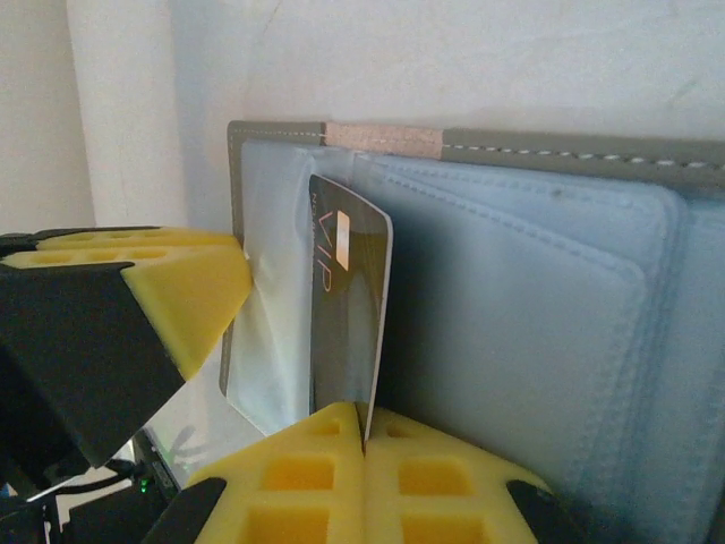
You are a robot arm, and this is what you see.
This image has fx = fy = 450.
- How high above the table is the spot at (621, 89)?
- 0.0 centimeters.
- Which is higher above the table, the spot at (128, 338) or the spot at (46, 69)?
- The spot at (128, 338).
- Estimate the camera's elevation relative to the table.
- 6.3 centimeters.
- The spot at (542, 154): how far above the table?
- 0.0 centimeters.
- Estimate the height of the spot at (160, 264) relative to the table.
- 3.6 centimeters.
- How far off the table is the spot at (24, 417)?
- 7.1 centimeters.
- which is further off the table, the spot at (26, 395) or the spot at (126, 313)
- The spot at (26, 395).
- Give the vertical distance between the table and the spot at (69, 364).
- 6.0 centimeters.
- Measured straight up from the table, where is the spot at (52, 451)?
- 6.6 centimeters.
